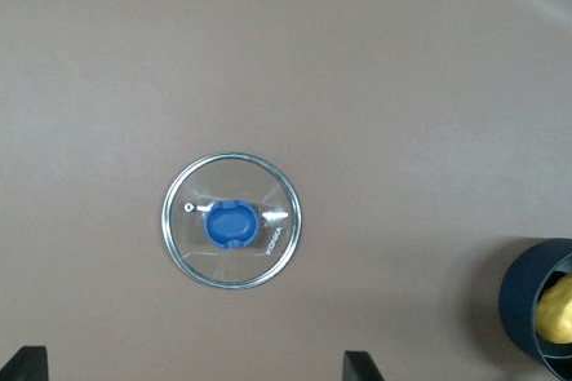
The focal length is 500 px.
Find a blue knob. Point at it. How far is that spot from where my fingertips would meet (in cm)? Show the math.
Where the fingertips would meet: pixel (196, 379), depth ≈ 16.4 cm
Blue knob: pixel (230, 224), depth ≈ 57.3 cm
Forward = object depth - fingertip depth = 57.3 - 16.4 = 40.9 cm
Right of the fingertips ≈ 1.4 cm
Down from the fingertips ≈ -2.4 cm
Total distance = sqrt(forward^2 + right^2 + down^2) = sqrt(40.9^2 + 1.4^2 + (-2.4)^2) = 41.0 cm
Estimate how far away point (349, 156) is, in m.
0.628
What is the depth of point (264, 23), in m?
0.629
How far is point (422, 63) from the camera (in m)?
0.626
